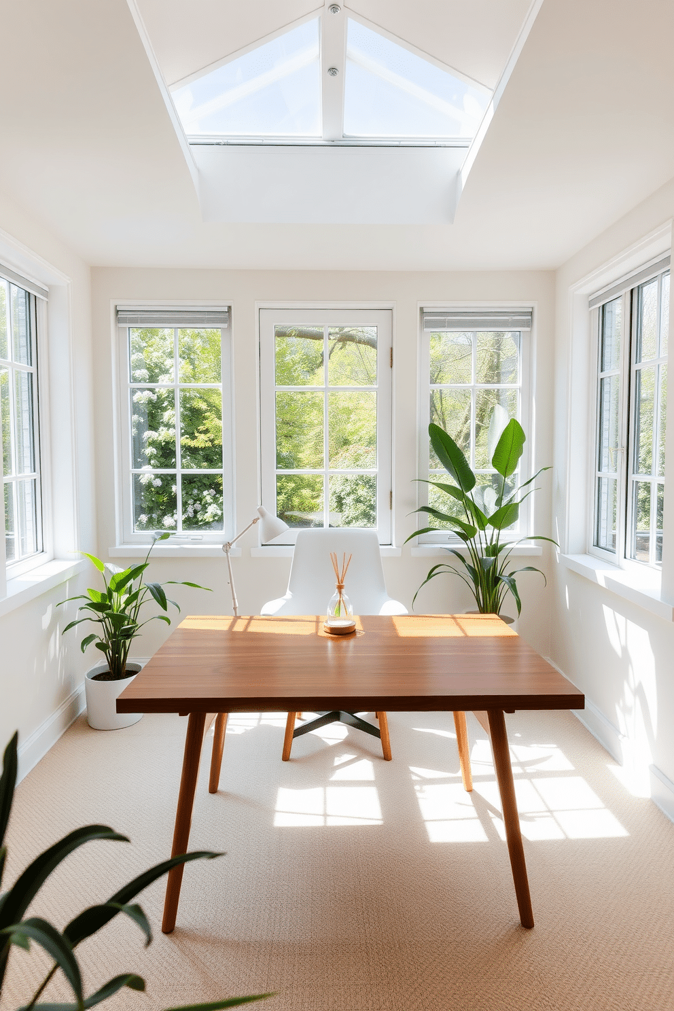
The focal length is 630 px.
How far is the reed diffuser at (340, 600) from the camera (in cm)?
238.9
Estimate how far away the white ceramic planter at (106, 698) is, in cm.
315.0
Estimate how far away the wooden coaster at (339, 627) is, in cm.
231.8
